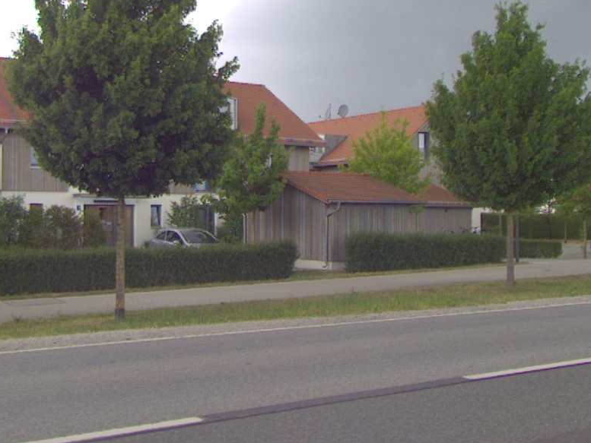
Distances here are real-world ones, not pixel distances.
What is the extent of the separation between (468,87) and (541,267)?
26.5 ft

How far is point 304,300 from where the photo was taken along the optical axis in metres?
16.4

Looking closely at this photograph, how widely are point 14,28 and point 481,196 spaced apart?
1310 cm

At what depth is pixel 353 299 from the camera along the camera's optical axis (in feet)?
53.5

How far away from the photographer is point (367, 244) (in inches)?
1045

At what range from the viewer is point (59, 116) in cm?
1254

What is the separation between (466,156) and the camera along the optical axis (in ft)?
68.6

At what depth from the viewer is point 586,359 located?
8.43 metres

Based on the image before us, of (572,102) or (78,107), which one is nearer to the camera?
(78,107)

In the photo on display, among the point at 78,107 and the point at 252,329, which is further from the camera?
the point at 78,107

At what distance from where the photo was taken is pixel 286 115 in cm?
4690

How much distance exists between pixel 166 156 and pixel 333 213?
13924 millimetres

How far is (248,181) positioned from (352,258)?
482 centimetres

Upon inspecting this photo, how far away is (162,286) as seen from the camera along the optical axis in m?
19.7

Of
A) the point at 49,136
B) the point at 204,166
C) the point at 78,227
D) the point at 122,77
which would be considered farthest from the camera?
the point at 78,227

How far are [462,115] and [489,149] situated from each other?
1761 millimetres

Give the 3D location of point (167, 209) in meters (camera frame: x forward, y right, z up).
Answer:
(37.89, -6.56, 0.58)

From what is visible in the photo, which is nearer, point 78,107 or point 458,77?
point 78,107

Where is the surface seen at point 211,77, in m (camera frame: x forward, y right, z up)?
(13.76, -1.56, 2.56)

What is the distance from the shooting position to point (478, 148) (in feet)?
67.2

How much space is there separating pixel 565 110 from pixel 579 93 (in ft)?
1.59

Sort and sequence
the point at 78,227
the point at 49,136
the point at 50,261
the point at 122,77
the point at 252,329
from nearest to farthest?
the point at 252,329, the point at 122,77, the point at 49,136, the point at 50,261, the point at 78,227

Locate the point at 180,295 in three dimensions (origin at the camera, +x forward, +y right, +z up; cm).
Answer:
(1799, -278, -173)
